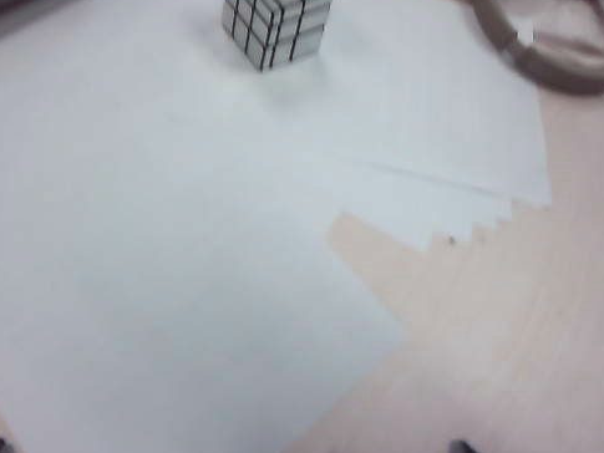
(1) the depth at pixel 172,270?
Solution: Approx. 13.6 inches.
(2) Depth to pixel 456,219, please.
Solution: Approx. 16.3 inches.
(3) Taking 20 inches as the threshold, is pixel 386,424 beyond it from the camera?
Solution: Nope.
(4) I want the one farther from the camera, pixel 519,88 or pixel 572,370.
Solution: Pixel 519,88.
